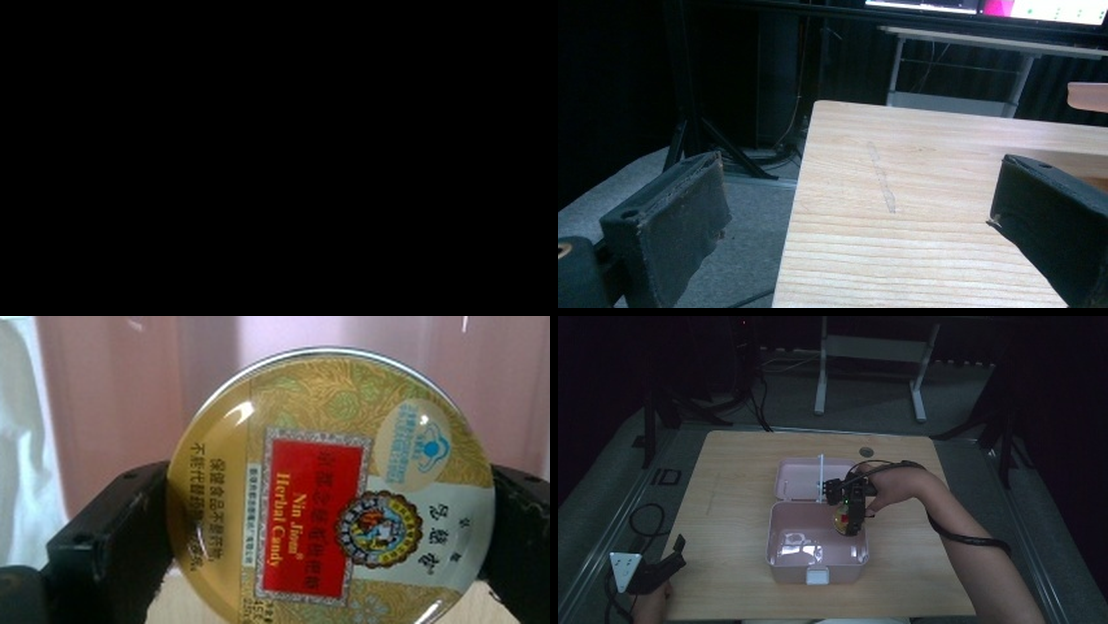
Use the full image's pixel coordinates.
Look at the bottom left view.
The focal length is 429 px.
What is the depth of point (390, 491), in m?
0.084
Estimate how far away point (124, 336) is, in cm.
24.5
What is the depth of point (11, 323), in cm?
25.1
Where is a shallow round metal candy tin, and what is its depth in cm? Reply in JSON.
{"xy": [332, 501], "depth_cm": 8.5}
